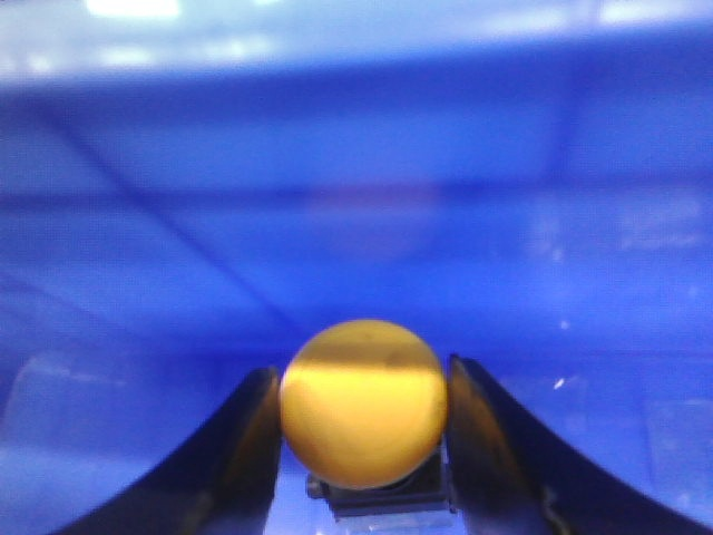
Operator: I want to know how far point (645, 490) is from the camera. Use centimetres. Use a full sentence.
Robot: From where the picture was taken, point (645, 490) is about 16.1 cm away.
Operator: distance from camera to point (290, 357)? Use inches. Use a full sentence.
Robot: The distance from the camera to point (290, 357) is 7.8 in.
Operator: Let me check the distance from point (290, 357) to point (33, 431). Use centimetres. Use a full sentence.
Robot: The distance of point (290, 357) from point (33, 431) is about 9.9 cm.
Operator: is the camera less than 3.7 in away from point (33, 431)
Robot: Nope
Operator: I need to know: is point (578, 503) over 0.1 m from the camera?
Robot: Nope
